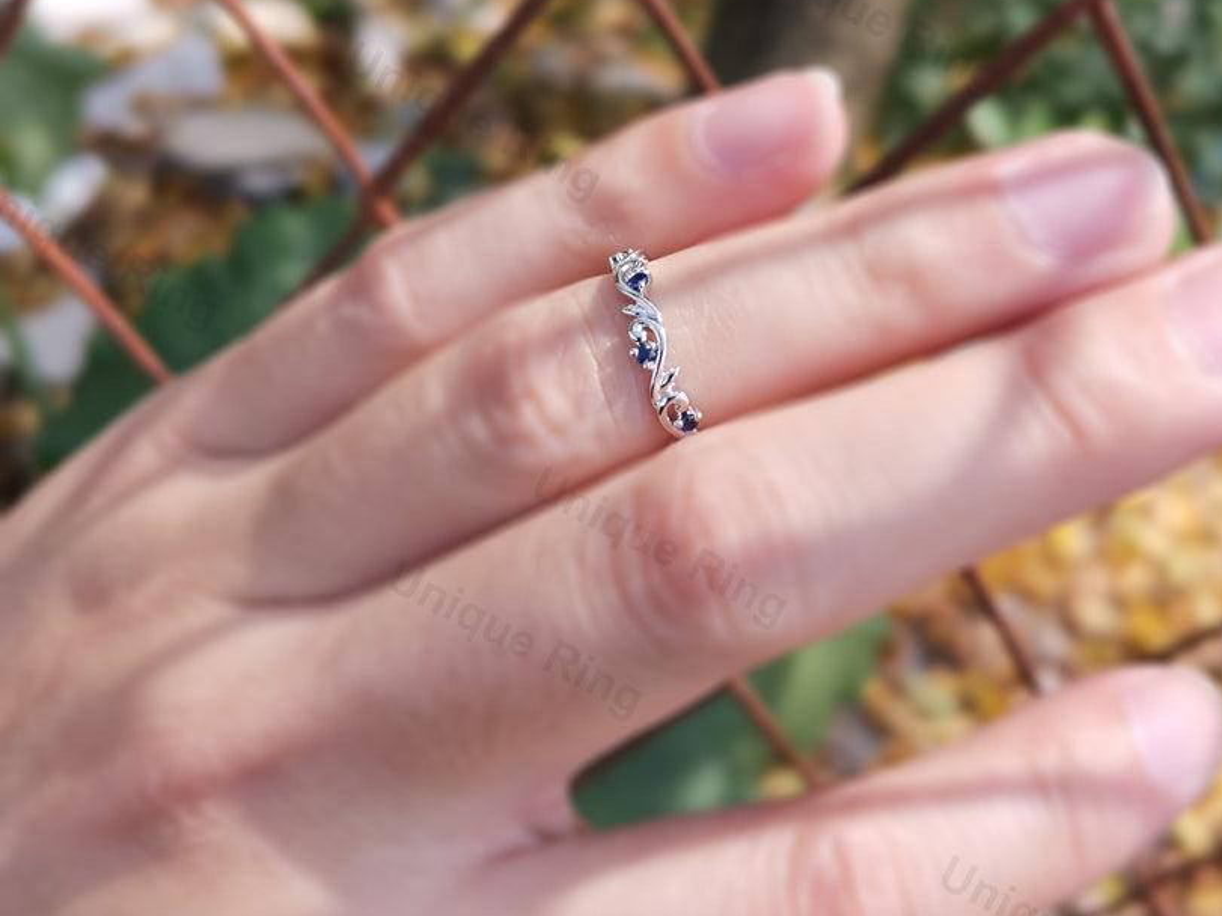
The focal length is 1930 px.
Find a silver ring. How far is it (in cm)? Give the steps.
Pixel: (651, 344)
Opposite edges: (621, 252), (683, 437)
Apparent size = √((683 − 621)² + (437 − 252)²) = 195 px
True size ≈ 1.8 cm
Distance = focal length × true size / apparent size = 1930 × 1.8 / 195 = 17.8 cm
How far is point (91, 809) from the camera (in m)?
0.18
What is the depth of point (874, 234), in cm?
17.4
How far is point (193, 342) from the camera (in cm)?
24.1
